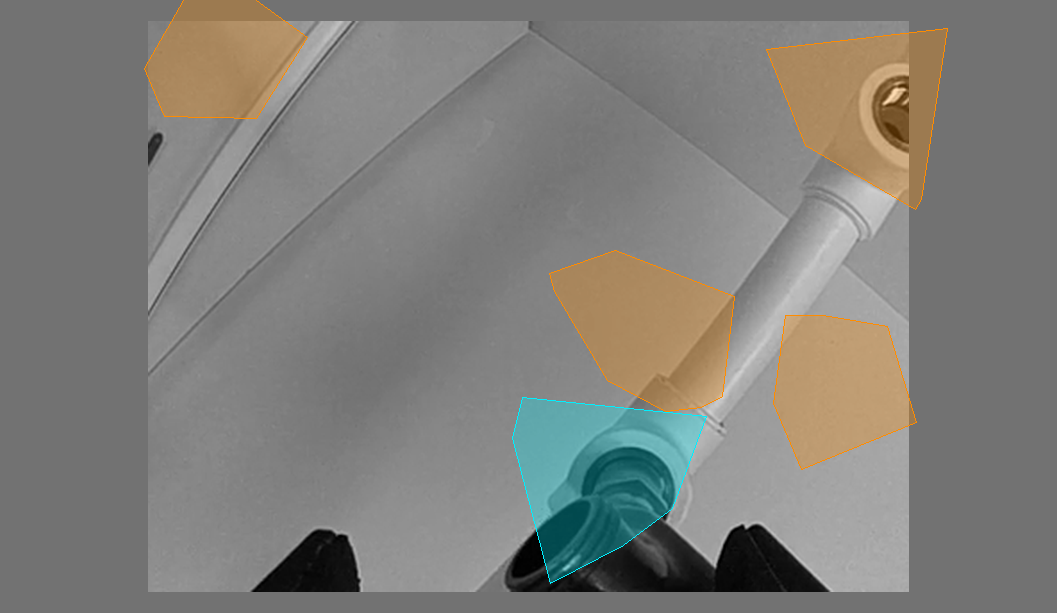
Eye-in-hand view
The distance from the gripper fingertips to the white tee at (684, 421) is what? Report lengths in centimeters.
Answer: 10.4
